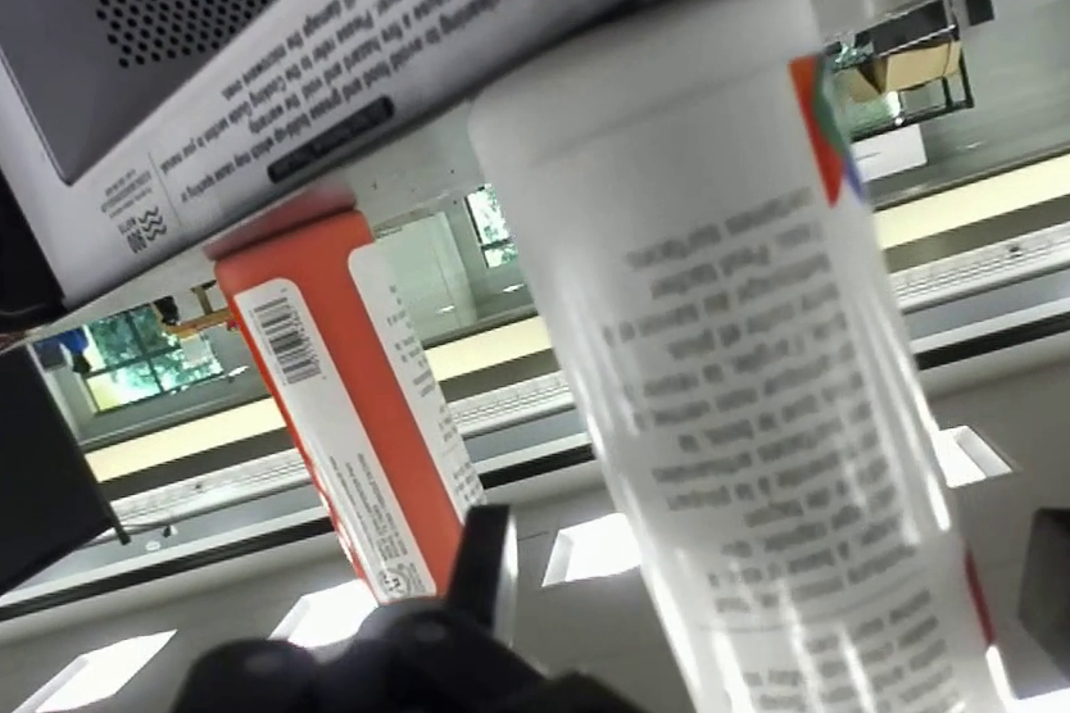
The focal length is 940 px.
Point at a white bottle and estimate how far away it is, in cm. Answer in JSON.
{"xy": [665, 158], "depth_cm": 11.7}
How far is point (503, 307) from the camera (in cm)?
544.2
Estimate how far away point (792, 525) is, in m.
0.126
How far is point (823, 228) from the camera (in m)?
0.121
